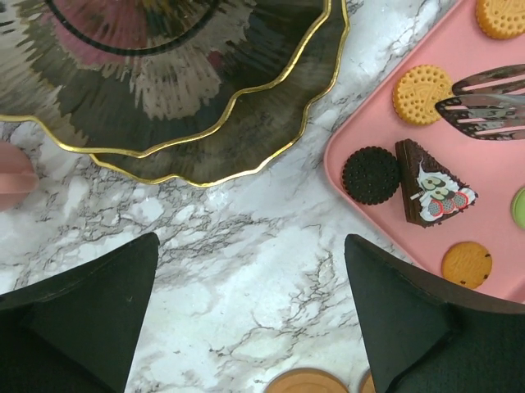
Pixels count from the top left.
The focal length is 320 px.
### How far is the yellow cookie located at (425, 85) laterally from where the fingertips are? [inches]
Just about 5.4 inches right.

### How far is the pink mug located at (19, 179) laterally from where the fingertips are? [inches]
Just about 6.5 inches left.

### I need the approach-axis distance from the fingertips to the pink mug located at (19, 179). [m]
Around 0.072 meters to go.

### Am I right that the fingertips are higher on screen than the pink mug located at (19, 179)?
No.

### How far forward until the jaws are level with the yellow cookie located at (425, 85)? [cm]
Something like 15.8 centimeters.

